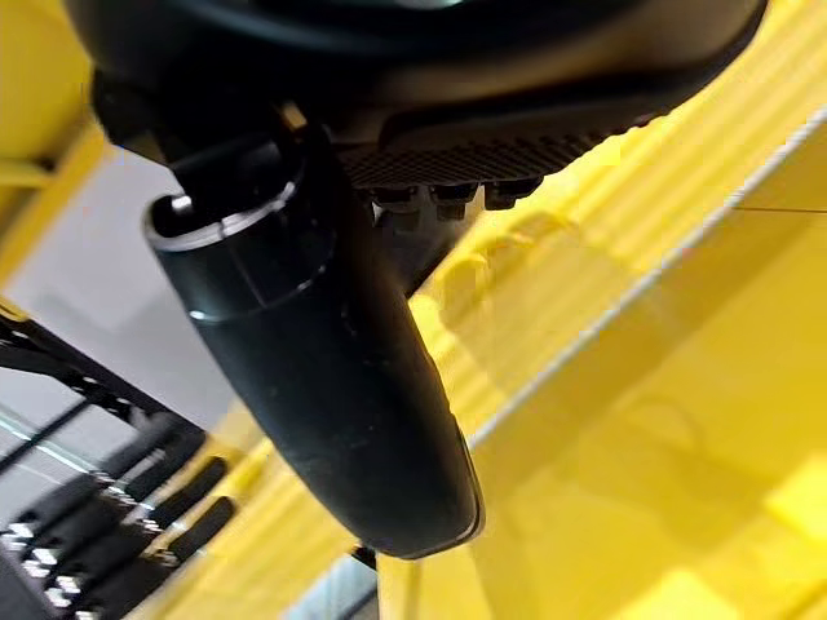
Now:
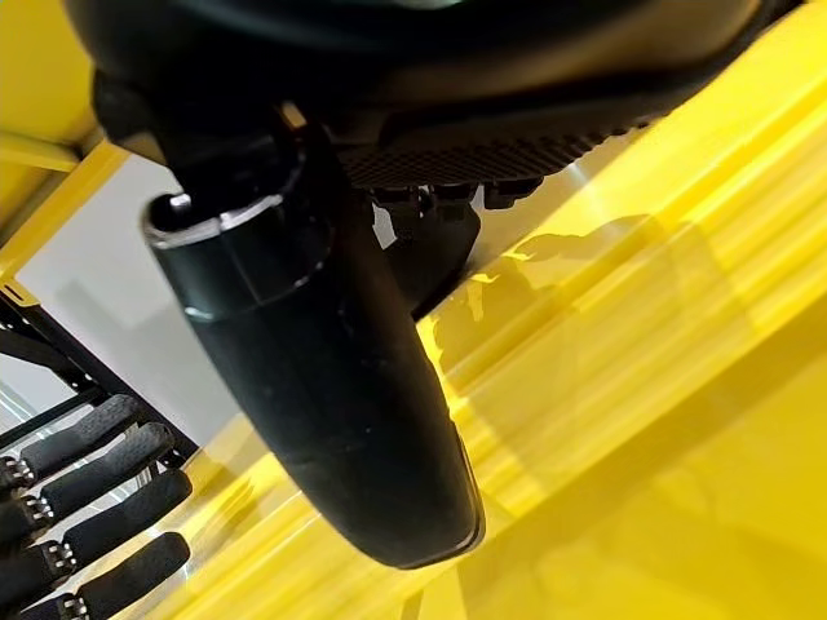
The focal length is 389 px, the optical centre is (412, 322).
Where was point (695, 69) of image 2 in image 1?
on the gripper
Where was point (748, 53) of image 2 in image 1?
hidden
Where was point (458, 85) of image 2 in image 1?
on the gripper
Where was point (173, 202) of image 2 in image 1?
on the gripper
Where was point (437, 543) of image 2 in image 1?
on the gripper
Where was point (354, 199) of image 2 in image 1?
on the gripper
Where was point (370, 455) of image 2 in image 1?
on the gripper
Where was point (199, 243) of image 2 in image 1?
on the gripper
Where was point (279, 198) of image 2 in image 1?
on the gripper
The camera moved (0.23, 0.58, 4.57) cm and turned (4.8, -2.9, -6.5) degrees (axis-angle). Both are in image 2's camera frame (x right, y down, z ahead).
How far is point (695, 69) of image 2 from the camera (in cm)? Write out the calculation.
In image 1: it moves with the camera, so can't triangulate
Depth ≈ 4.9 cm
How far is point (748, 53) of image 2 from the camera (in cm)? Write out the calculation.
In image 1: hidden, so can't triangulate
Depth ≈ 17.2 cm
